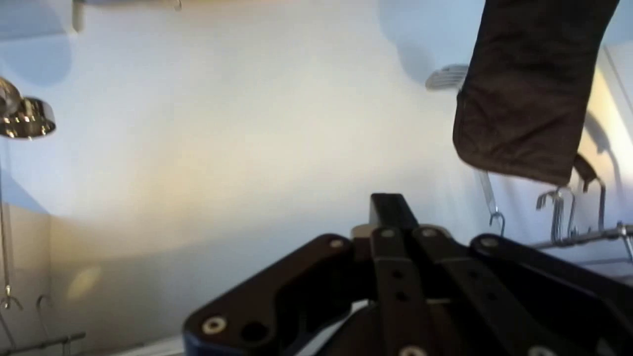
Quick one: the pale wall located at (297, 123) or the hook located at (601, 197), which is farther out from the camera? pale wall
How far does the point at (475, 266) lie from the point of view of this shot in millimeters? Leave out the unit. 103
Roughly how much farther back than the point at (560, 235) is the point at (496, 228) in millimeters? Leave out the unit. 166
